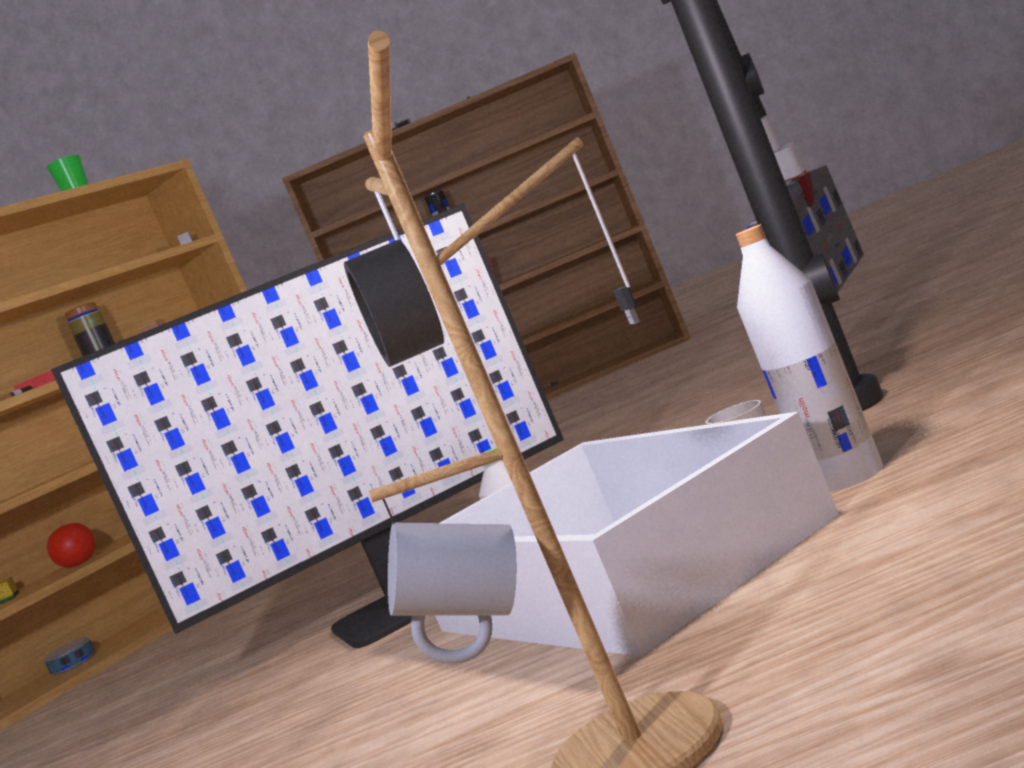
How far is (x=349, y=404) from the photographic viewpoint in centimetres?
157.8

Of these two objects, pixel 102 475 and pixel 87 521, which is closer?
pixel 102 475

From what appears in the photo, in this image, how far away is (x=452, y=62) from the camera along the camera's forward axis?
15.443 ft

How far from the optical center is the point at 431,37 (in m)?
4.695

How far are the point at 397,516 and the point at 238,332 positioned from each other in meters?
0.330

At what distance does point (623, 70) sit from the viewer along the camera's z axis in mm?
4727

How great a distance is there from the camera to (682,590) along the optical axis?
111.6cm

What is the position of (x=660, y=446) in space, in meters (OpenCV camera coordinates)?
(0.182, 0.076, 1.414)

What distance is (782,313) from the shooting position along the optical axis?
4.229 feet

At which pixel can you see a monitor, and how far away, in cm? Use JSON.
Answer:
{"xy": [293, 430], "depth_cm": 154.9}

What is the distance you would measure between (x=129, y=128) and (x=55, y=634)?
303.2 centimetres

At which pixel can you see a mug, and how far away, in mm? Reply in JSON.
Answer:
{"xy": [451, 578], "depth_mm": 825}

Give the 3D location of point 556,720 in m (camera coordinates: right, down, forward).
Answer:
(0.039, 0.296, 1.018)

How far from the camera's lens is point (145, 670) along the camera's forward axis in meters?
1.893

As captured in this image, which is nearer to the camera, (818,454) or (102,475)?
(818,454)

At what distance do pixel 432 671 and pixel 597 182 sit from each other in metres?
1.930

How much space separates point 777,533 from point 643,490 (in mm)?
308

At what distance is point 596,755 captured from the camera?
2.911 feet

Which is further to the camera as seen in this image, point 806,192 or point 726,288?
point 726,288
